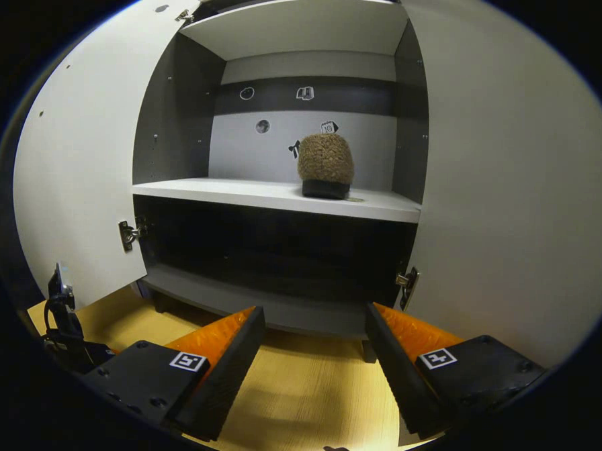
Q: Any idea how wide the shelved shoe is?
A: The shelved shoe is roughly 7.0 cm across.
Q: What's the range from the camera to the cabinet shelf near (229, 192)?
A: The camera sees the cabinet shelf at a depth of 27.1 cm.
Q: What's the camera's distance to the shelved shoe?
A: The photo places the shelved shoe at a depth of 24.3 cm.
